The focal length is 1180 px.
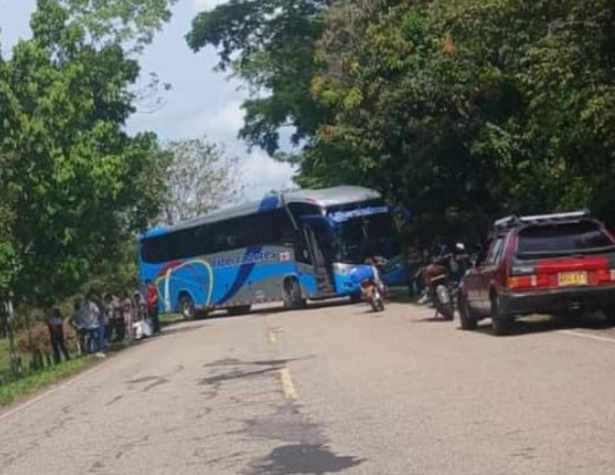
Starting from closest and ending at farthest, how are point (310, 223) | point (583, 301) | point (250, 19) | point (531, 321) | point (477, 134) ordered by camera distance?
point (583, 301)
point (531, 321)
point (477, 134)
point (310, 223)
point (250, 19)

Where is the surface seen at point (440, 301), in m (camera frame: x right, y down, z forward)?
(2.84, 1.36, 25.20)

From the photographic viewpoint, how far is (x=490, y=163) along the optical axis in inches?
1303

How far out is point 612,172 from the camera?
925 inches

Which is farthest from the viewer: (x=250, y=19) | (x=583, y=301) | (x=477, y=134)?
(x=250, y=19)

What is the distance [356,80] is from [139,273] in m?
19.1

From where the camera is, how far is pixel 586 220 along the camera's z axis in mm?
18344

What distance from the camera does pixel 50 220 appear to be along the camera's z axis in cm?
3173

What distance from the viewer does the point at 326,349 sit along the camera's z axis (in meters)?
21.0

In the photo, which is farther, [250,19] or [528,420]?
[250,19]

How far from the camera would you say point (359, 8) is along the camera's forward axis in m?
39.0

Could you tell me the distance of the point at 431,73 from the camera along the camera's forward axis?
33219 millimetres

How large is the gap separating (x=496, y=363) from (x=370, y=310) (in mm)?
19094

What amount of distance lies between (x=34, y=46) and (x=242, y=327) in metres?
9.84

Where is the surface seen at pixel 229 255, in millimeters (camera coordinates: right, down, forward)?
(-2920, 669, 43969)

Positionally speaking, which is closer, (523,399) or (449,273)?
(523,399)

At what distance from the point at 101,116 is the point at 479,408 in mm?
29532

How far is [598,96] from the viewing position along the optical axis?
20.8m

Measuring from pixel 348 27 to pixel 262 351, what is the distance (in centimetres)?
1936

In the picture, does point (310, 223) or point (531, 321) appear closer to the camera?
point (531, 321)

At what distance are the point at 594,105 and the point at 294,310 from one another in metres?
22.6

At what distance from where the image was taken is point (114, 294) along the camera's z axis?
41906 millimetres

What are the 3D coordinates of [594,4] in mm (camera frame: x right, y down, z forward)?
(5086, -4129, 20875)
